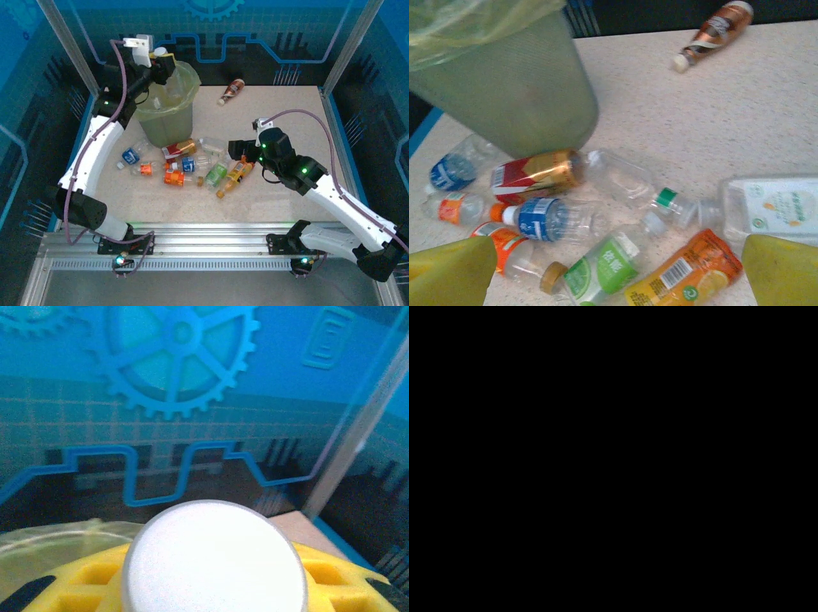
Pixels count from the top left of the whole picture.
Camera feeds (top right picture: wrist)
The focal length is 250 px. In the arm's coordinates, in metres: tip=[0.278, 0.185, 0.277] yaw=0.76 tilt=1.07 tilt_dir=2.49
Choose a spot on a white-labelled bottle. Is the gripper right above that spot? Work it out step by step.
White-labelled bottle: at (774, 207)
Spot straight below the gripper: (672, 293)
Error right in the picture ≈ 0.124 m
Error up in the picture ≈ 0.082 m
Picture right, in the arm's axes = (cos(yaw), sin(yaw)) = (cos(0.76), sin(0.76)) = (0.725, 0.689)
Picture up, in the arm's axes = (-sin(yaw), cos(yaw)) = (-0.689, 0.725)
Move = error right · picture right + error up · picture up = 0.124 · (0.725, 0.689) + 0.082 · (-0.689, 0.725) = (0.033, 0.145) m
New position = tip + move = (0.278, 0.185) + (0.033, 0.145) = (0.311, 0.330) m
Distance to move = √(0.033² + 0.145²) = 0.149 m
Lined up (within 0.02 m)? 0.149 ≥ 0.02, so no
